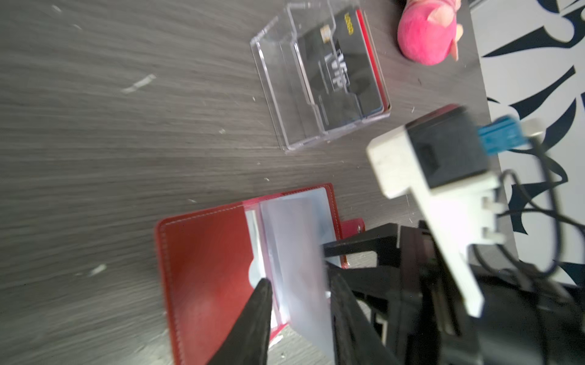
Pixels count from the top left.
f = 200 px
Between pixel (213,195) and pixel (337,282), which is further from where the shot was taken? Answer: pixel (213,195)
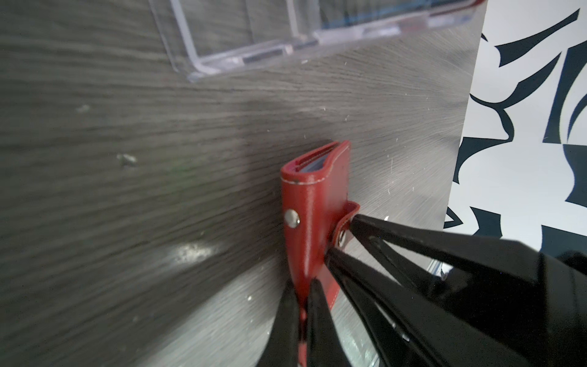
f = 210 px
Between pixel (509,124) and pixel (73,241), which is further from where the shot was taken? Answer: pixel (509,124)
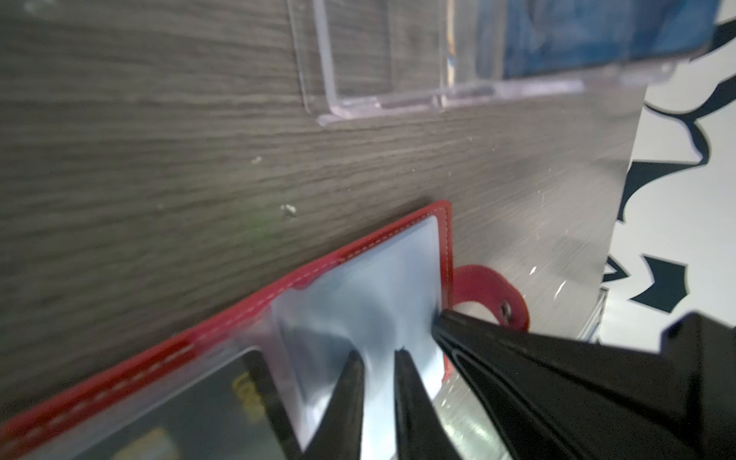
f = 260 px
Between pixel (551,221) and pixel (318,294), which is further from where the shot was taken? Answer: pixel (551,221)
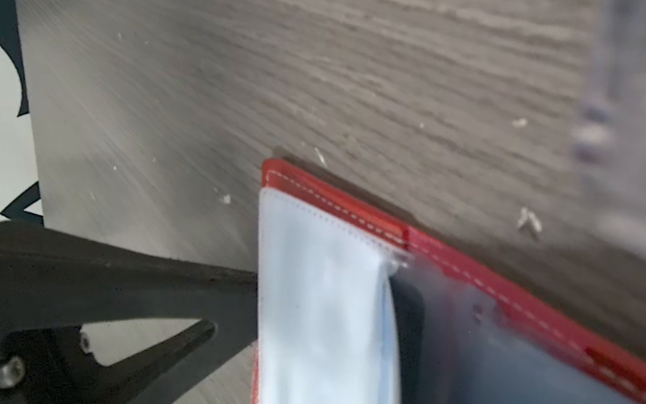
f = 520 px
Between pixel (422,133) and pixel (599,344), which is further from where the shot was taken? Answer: pixel (422,133)
